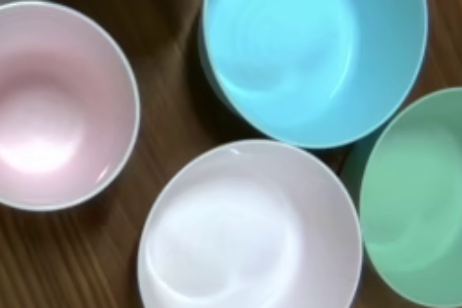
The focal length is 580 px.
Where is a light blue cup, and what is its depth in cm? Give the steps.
Pixel: (316, 17)
Opposite edges: (203, 30), (427, 30)
Size in pixels = 427 - 203 = 224 px
Actual size ≈ 11.4 cm
Depth = focal length × actual size / size in pixels = 580 × 11.4 / 224 = 29.5 cm
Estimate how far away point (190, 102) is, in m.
0.316
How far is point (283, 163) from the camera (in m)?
0.297
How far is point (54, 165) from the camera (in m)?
0.301
